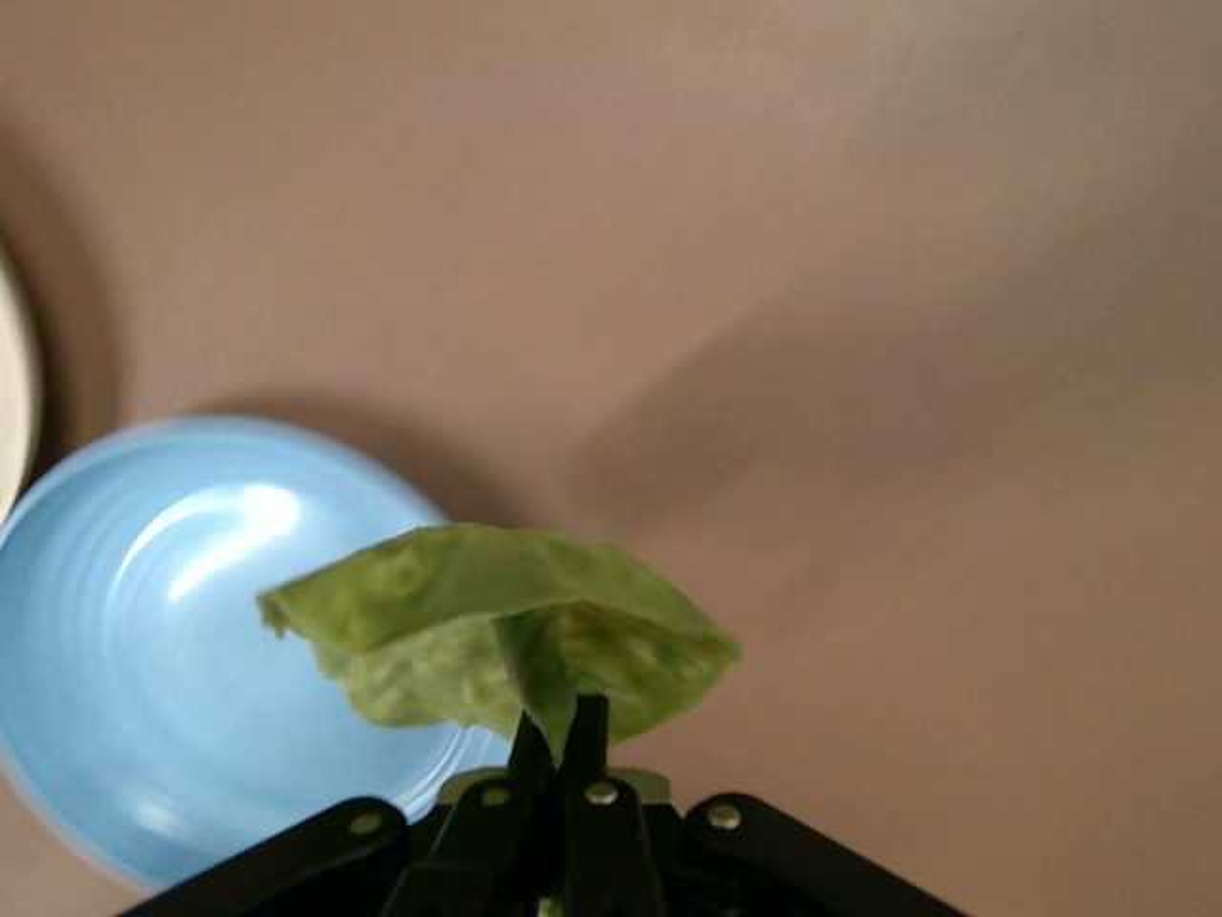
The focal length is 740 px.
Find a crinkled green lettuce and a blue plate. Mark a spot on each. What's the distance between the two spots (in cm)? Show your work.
Crinkled green lettuce: at (464, 621), depth ≈ 13.2 cm
Blue plate: at (172, 734), depth ≈ 29.2 cm
Offset in the image plane ≈ 17.0 cm
Depth offset = 29.2 - 13.2 = 16.0 cm
Total distance = √(offset in the image plane² + depth offset²) = √(17.0² + 16.0²) = 23.3 cm
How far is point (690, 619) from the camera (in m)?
0.142
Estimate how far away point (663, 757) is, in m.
0.292
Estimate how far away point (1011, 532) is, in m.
0.263
